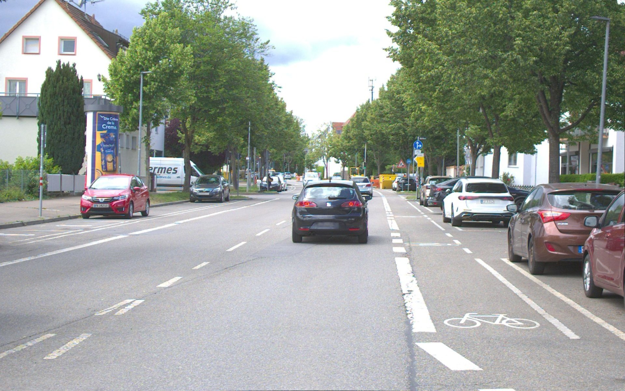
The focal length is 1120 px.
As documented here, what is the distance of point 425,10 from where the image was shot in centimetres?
3465

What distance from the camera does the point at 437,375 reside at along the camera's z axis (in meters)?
8.89

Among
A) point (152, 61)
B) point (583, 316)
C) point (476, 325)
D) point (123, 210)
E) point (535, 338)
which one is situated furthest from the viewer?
point (152, 61)

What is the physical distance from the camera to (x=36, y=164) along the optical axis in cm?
5128

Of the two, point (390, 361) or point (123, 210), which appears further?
point (123, 210)

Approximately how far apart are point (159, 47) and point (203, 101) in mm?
3424

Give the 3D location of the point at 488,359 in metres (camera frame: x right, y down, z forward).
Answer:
(1.53, 1.43, 9.57)

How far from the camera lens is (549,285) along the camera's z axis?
1623cm

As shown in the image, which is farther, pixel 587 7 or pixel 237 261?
pixel 587 7

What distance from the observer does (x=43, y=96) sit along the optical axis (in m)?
59.6

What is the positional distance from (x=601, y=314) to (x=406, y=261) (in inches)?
303

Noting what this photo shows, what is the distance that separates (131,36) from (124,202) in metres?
30.1

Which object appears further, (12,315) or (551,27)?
(551,27)

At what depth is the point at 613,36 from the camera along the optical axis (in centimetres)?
3338

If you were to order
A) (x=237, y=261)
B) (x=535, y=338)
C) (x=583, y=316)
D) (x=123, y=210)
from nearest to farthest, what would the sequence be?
1. (x=535, y=338)
2. (x=583, y=316)
3. (x=237, y=261)
4. (x=123, y=210)

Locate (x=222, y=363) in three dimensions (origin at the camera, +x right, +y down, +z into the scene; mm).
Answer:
(-730, 1419, 9288)

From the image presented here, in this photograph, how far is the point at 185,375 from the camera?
8748 mm

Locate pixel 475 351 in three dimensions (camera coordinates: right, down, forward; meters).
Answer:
(1.50, 1.44, 10.13)

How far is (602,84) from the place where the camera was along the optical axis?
32604 mm

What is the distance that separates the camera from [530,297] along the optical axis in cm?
1477

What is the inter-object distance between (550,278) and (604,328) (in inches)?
236

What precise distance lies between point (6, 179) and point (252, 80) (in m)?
18.9

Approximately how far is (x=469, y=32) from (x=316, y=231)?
1191 cm
